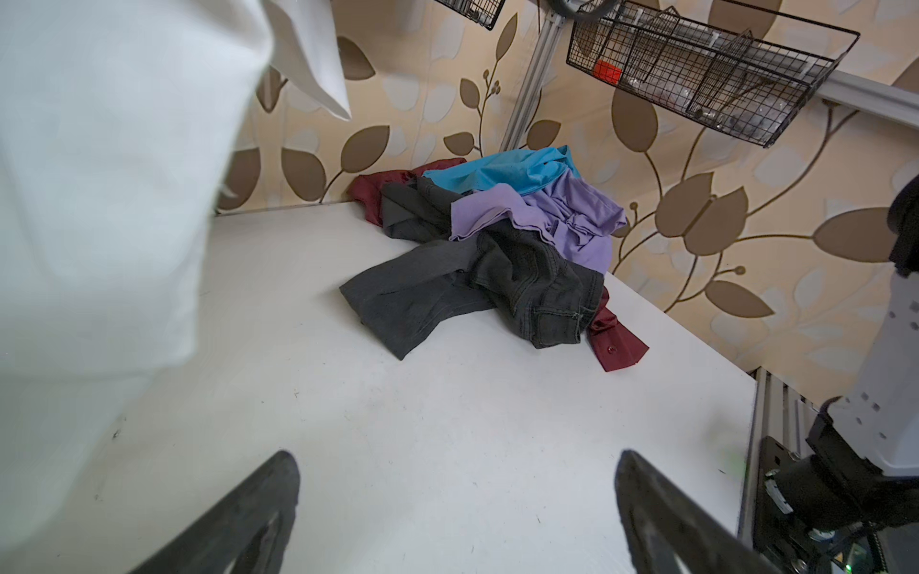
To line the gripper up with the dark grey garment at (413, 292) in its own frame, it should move 5.9 cm left and 12.2 cm down.
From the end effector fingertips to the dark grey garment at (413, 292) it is 36.4 cm.
